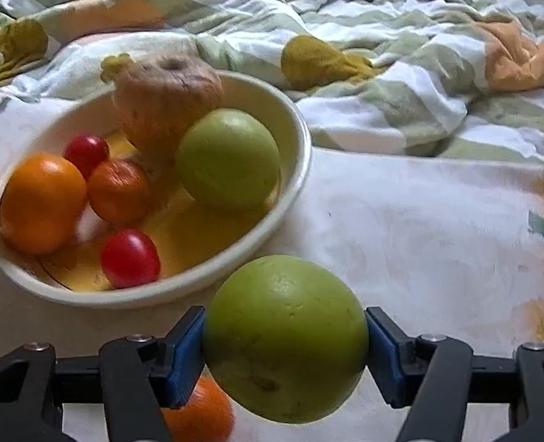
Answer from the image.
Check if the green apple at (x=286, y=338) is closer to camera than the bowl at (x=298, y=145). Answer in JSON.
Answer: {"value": true}
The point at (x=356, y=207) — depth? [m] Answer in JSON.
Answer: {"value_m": 0.264}
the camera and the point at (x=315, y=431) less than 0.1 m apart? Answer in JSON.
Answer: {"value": false}
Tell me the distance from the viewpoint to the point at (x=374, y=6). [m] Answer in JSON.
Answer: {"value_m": 0.903}
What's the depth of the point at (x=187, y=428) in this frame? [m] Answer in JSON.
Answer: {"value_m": 0.162}
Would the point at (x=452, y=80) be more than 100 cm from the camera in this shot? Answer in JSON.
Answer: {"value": false}
